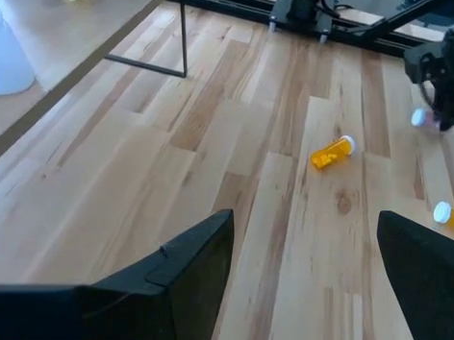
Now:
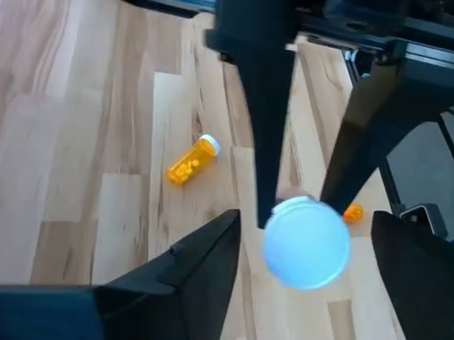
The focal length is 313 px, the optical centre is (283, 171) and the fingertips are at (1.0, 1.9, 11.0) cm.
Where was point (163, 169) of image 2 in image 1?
[308, 156]
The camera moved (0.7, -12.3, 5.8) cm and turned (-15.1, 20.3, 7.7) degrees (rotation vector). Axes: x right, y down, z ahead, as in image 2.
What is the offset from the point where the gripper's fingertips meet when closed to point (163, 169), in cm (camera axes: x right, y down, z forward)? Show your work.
In image 1: (308, 156)
Lens distortion: small
Without the rotation = (308, 156) rotated by (15.1, -20.3, -7.7) degrees = (184, 72)
Disparity in y = 72 - 169 = -97 px
Pixels from centre = 72 - 171 = -99 px
Depth = (focal length * move down - pixels from centre * move ahead) / disparity = (313 * (-12.3) - (-99) * 5.8) / (-97) = (-3849.9 - (-574.2)) / (-97) = -3275.7 / (-97) = 33.8 cm
Right of the camera = (x - centre x) * depth / focal length = (163 - 283) * 33.8 / 313 = -13.0 cm
Down from the camera = (y - centre y) * depth / focal length = (169 - 171) * 33.8 / 313 = -0.2 cm
Offset = (right, down, depth) - fingertips = (-13.0, -0.2, 33.8) - (1.0, 1.9, 11.0) = (-14.0, -2.1, 22.8) cm
Would closing now pinch that exact spot? no
